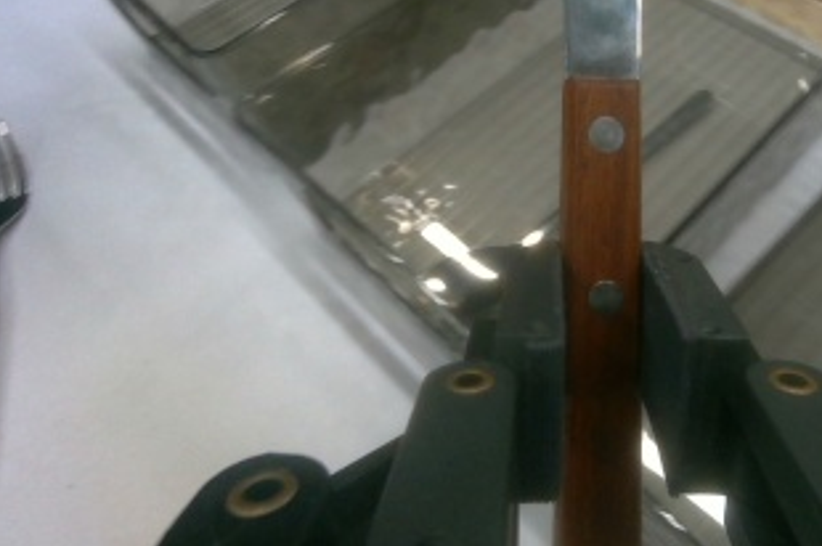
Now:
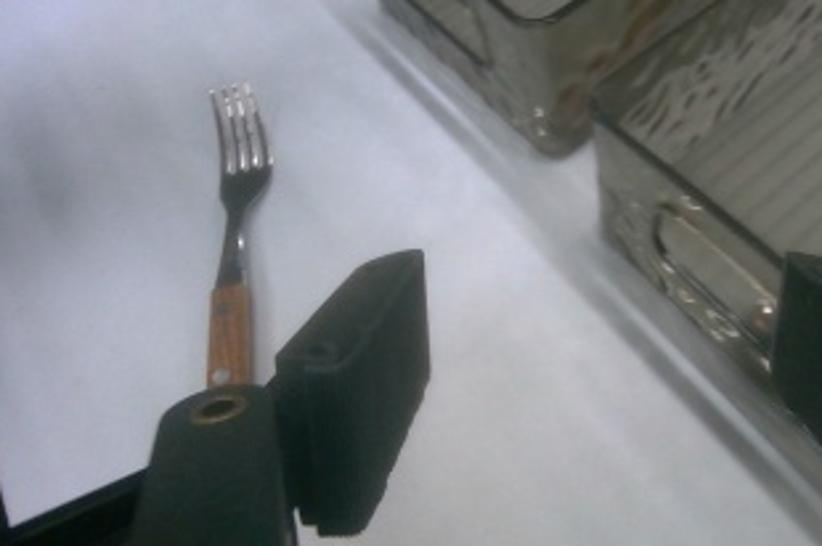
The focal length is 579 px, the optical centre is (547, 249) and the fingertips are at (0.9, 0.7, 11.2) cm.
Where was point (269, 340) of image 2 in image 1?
[10, 348]
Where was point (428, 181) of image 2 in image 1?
[174, 197]
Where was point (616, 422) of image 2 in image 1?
[312, 378]
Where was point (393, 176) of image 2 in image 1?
[143, 195]
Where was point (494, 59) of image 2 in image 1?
[212, 89]
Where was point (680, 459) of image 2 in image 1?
[361, 401]
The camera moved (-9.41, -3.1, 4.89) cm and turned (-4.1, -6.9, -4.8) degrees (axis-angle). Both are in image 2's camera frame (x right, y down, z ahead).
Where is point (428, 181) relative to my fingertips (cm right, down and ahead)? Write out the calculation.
Same point in image 1: (174, 197)
Lens distortion: small
Corrected for the turn = (174, 197) rotated by (4.1, 6.9, 4.8) degrees = (270, 133)
Disparity in x = 270 − 428 = -158 px
Pixels from centre = 270 − 547 = -277 px
Depth = (focal length × move right − pixels from centre × move ahead) ÷ disparity = (579 × (-9.41) − (-277) × 4.89) ÷ (-158) = (-5448.39 − (-1354.53)) ÷ (-158) = -4093.86 ÷ (-158) = 25.9 cm
Right of the camera = (x − centre x) × depth ÷ focal length = (428 − 547) × 25.9 ÷ 579 = -5.3 cm
Down from the camera = (y − centre y) × depth ÷ focal length = (181 − 249) × 25.9 ÷ 579 = -3.0 cm
From the fingertips = (right, down, depth) − fingertips = (-5.3, -3.0, 25.9) − (0.9, 0.7, 11.2) = (-6.2, -3.7, 14.7) cm
If I closed now, would that point be between the fingertips? no
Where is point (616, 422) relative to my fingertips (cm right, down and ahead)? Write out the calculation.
Same point in image 1: (312, 378)
Lens distortion: small
Corrected for the turn = (312, 378) rotated by (4.1, 6.9, 4.8) degrees = (384, 315)
Disparity in x = 384 − 616 = -232 px
Pixels from centre = 384 − 547 = -163 px
Depth = (focal length × move right − pixels from centre × move ahead) ÷ disparity = (579 × (-9.41) − (-163) × 4.89) ÷ (-232) = (-5448.39 − (-797.07)) ÷ (-232) = -4651.32 ÷ (-232) = 20.0 cm
Right of the camera = (x − centre x) × depth ÷ focal length = (616 − 547) × 20.0 ÷ 579 = 2.4 cm
Down from the camera = (y − centre y) × depth ÷ focal length = (422 − 249) × 20.0 ÷ 579 = 6.0 cm
From the fingertips = (right, down, depth) − fingertips = (2.4, 6.0, 20.0) − (0.9, 0.7, 11.2) = (1.5, 5.3, 8.8) cm
If I closed now, would that point be between the fingertips? no
